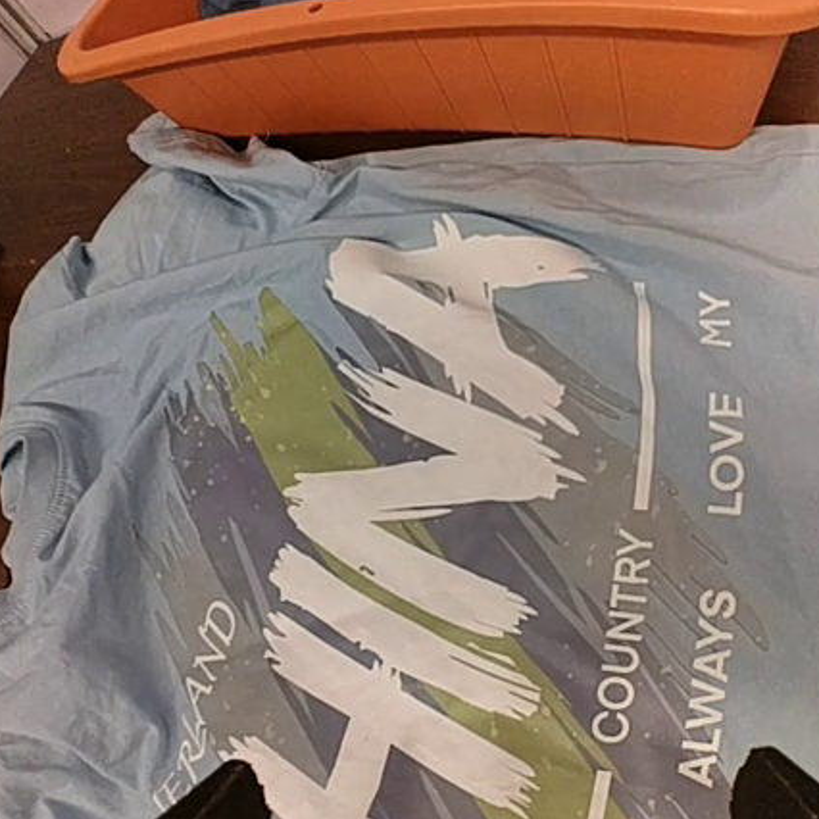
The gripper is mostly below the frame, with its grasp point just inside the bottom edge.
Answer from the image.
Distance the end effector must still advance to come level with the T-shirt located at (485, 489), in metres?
Around 0.148 metres.

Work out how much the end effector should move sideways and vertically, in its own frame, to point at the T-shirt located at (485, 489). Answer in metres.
0.003 metres to the left; 0.022 metres down.

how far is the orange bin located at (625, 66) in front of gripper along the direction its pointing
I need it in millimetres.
Around 190 millimetres.

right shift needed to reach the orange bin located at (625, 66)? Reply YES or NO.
YES.

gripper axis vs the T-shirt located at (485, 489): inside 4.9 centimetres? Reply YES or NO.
YES.

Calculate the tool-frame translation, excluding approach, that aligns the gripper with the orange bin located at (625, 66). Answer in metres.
0.049 metres to the right; 0.132 metres up.

